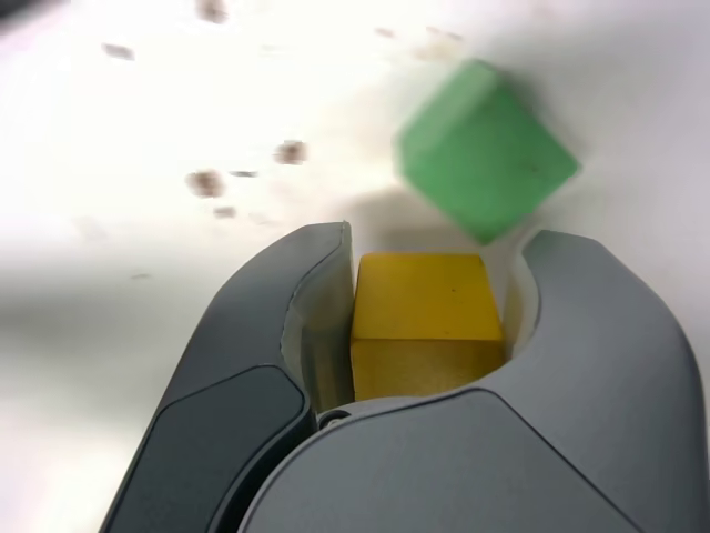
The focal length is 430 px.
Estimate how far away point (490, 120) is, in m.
0.127
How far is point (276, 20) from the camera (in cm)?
14.9
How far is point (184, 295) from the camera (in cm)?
21.7
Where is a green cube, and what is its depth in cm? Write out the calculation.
Pixel: (477, 152)
Opposite edges: (430, 199), (526, 111)
Size in the image = √((526 - 430)² + (199 - 111)²) = 130 px
Actual size ≈ 3.8 cm
Depth = focal length · actual size / size in the image = 430 · 3.8 / 130 = 12.6 cm
